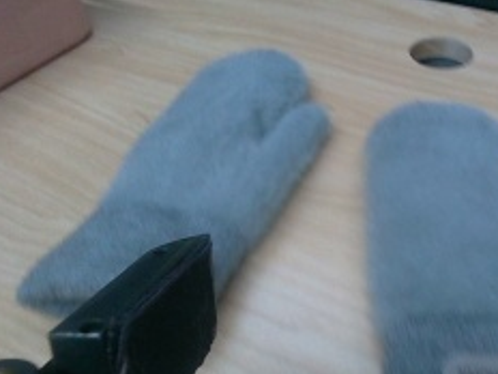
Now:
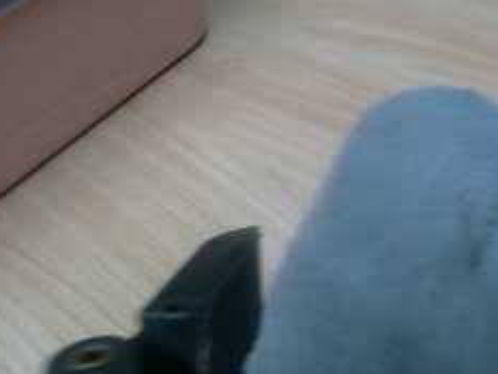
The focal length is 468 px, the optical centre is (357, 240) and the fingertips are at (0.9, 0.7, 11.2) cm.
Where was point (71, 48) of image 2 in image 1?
out of view
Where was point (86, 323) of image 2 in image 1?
out of view
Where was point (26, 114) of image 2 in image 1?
out of view
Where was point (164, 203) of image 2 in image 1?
[54, 135]
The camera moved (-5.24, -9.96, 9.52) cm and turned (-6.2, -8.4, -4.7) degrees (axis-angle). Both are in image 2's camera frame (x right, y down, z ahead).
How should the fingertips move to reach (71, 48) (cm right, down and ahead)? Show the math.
In image 1: out of view, so can't triangulate
Estimated depth ≈ 22.9 cm
Right of the camera = (x - centre x) * depth / focal length = (71 - 357) * 22.9 / 468 = -14.0 cm
Down from the camera = (y - centre y) * depth / focal length = (48 - 240) * 22.9 / 468 = -9.4 cm
Offset = (right, down, depth) - fingertips = (-14.0, -9.4, 22.9) - (0.9, 0.7, 11.2) = (-14.9, -10.1, 11.7) cm
If I closed now, would that point be between the fingertips? no
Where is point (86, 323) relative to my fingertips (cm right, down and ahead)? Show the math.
In image 1: out of view, so can't triangulate
Estimated depth ≈ 19.3 cm
Right of the camera = (x - centre x) * depth / focal length = (86 - 357) * 19.3 / 468 = -11.2 cm
Down from the camera = (y - centre y) * depth / focal length = (323 - 240) * 19.3 / 468 = 3.4 cm
Offset = (right, down, depth) - fingertips = (-11.2, 3.4, 19.3) - (0.9, 0.7, 11.2) = (-12.1, 2.7, 8.1) cm
If I closed now, would that point be between the fingertips? no
